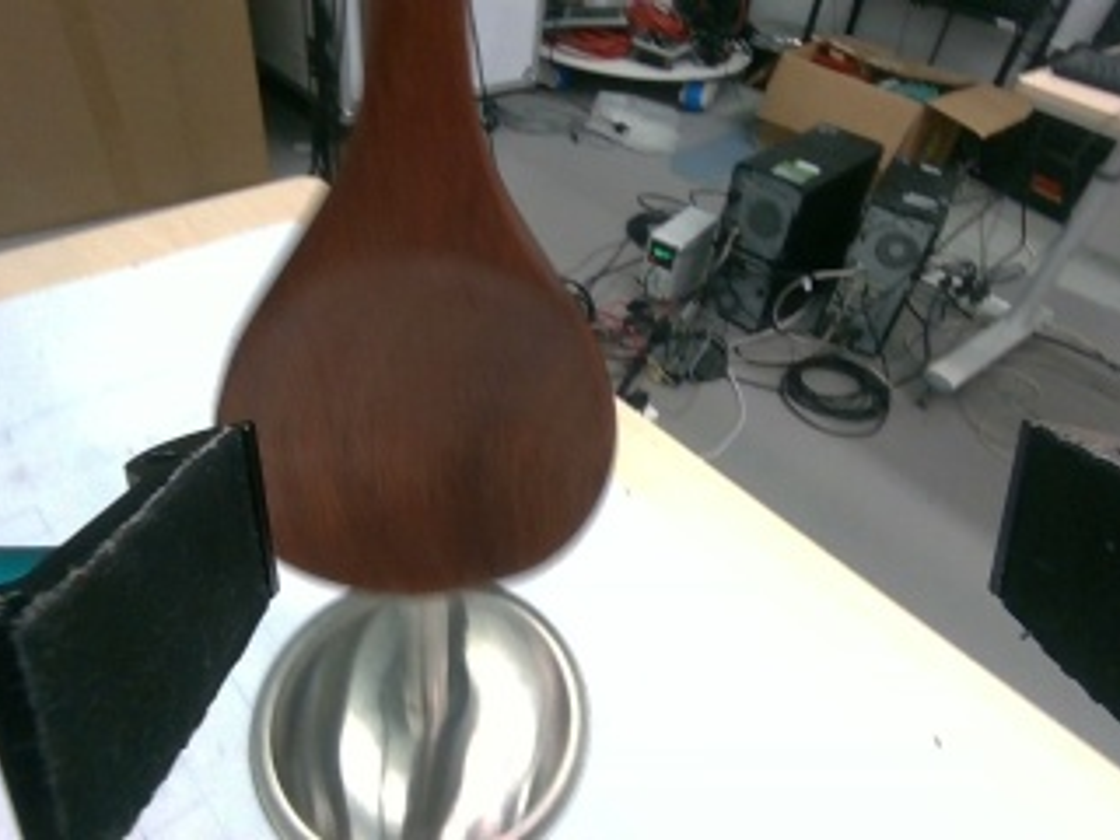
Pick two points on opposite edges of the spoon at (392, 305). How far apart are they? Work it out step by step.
Physical size ≈ 5.5 cm
Opposite edges: (227, 369), (541, 249)
Size in pixels = √((541 - 227)² + (369 - 249)²) = 336 px
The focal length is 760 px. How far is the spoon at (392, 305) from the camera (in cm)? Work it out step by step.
Depth = focal length × physical size / size in pixels = 760 × 5.5 / 336 = 12.4 cm
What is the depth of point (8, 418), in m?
0.446
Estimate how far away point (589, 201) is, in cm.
220.0
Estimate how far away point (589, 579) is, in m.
0.402
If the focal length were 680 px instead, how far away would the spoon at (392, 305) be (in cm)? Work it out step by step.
Depth = focal length × physical size / size in pixels = 680 × 5.5 / 336 = 11.1 cm
